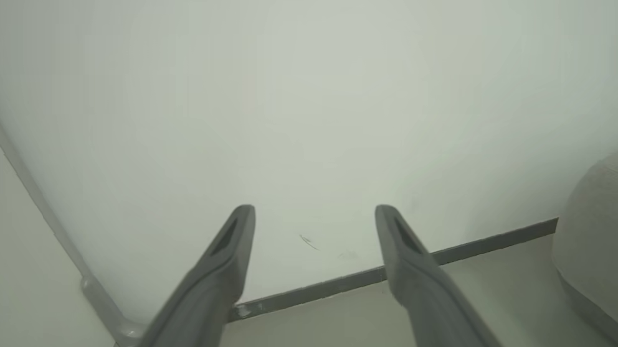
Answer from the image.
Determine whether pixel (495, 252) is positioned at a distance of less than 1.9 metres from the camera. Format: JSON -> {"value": true}
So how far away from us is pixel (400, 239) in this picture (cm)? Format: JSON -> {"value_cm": 8.5}
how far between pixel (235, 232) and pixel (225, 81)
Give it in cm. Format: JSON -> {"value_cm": 52.8}
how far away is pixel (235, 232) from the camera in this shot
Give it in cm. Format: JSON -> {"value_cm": 9.0}
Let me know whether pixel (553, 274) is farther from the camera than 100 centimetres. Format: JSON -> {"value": false}
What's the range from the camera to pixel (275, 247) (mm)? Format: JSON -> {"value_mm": 707}
